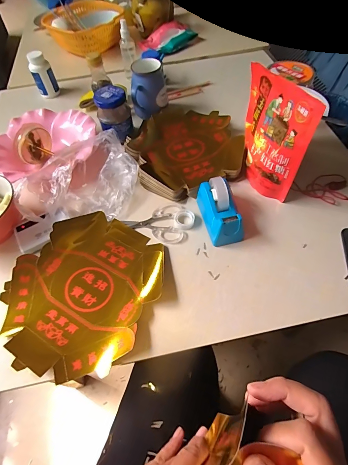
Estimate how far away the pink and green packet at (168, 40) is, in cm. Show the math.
Opposite edges: (142, 50), (178, 21)
Real size: about 14.5 cm
Size in the image = sqrt((178 - 142)^2 + (50 - 21)^2) = 46 px
Focal length: about 270 px
Distance from the camera = focal length * real size / size in the image = 270 * 14.5 / 46 = 85.1 cm
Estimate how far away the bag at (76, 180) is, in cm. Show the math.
Opposite edges: (16, 186), (135, 186)
Real size: about 22.7 cm
Size in the image = 135 - 16 = 119 px
Distance from the camera = focal length * real size / size in the image = 270 * 22.7 / 119 = 51.5 cm
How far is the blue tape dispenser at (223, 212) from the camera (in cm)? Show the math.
Opposite edges: (211, 178), (235, 243)
Real size: about 11.7 cm
Size in the image = sqrt((235 - 211)^2 + (243 - 178)^2) = 69 px
Distance from the camera = focal length * real size / size in the image = 270 * 11.7 / 69 = 45.8 cm
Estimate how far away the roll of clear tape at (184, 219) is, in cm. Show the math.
Opposite edges: (174, 218), (195, 218)
Real size: about 3.8 cm
Size in the image = 195 - 174 = 21 px
Distance from the camera = focal length * real size / size in the image = 270 * 3.8 / 21 = 48.9 cm
